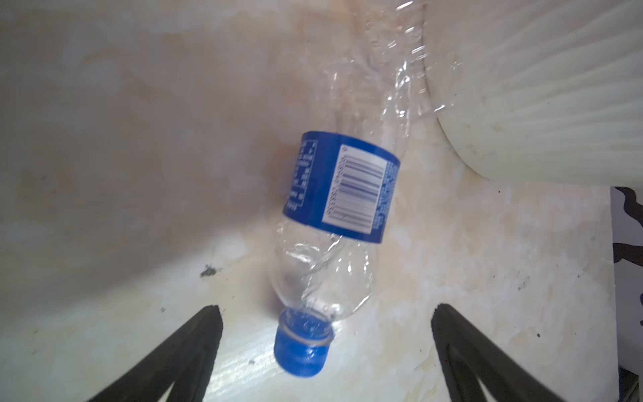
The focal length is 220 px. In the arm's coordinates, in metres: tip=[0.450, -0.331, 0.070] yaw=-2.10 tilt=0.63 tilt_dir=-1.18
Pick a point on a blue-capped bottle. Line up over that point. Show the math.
Blue-capped bottle: pixel (342, 188)
Where the gripper would land: (287, 276)
Offset right in the image ≈ 0.010 m
Offset up in the image ≈ 0.052 m
Image right, in the arm's axes = (cos(yaw), sin(yaw)) = (cos(-2.10), sin(-2.10)) = (-0.505, -0.863)
Image up, in the arm's axes = (-sin(yaw), cos(yaw)) = (0.863, -0.505)
Move = offset right · image right + offset up · image up = 0.010 · (-0.505, -0.863) + 0.052 · (0.863, -0.505) = (0.040, -0.035) m
Goal = tip + move = (0.450, -0.331) + (0.040, -0.035) = (0.490, -0.366) m
Distance to move = √(0.040² + (-0.035)²) = 0.053 m
Lined up before the move (within 0.02 m)? 0.053 ≥ 0.02, so no
